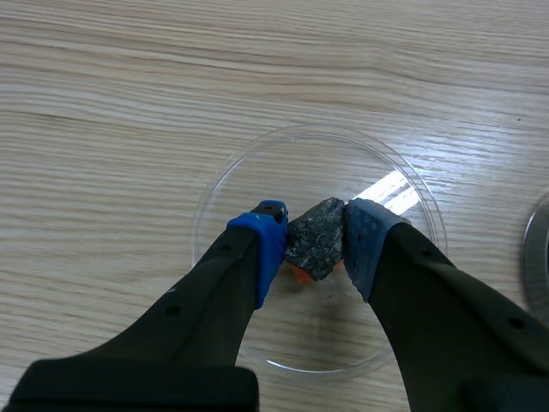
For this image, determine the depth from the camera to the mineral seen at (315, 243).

Close to 13.6 cm.

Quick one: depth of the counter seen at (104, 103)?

It's 15.0 cm away.

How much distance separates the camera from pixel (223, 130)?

Estimated at 14.6 cm.

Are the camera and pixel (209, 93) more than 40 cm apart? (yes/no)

no

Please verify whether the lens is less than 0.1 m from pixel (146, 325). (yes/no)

yes

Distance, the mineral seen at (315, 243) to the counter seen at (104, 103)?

Around 11.2 cm, point to point.

